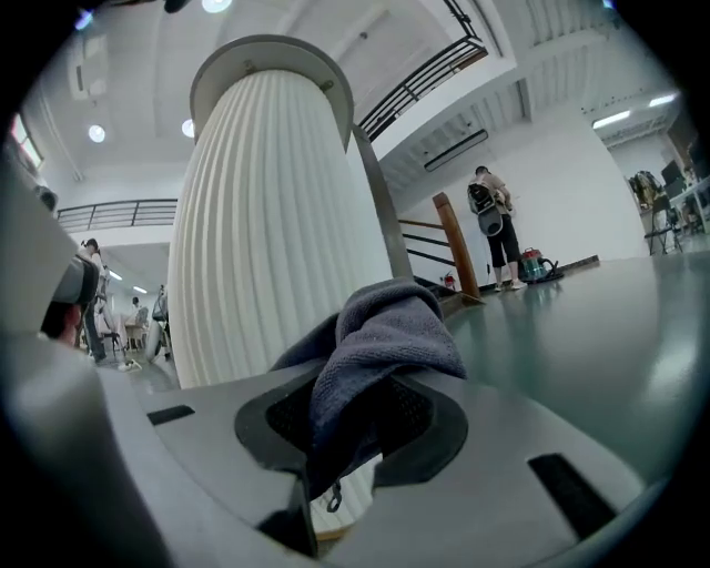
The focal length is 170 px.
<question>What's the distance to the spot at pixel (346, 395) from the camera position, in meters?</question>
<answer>0.071 m</answer>
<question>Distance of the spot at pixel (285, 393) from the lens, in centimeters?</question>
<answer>6.2 cm</answer>
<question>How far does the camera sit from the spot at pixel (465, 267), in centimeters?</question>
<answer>158.1 cm</answer>
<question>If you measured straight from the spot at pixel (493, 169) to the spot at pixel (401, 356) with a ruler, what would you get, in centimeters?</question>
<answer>337.4 cm</answer>
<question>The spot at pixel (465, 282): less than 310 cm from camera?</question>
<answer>yes</answer>
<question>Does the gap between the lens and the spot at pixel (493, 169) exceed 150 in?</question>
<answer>no</answer>
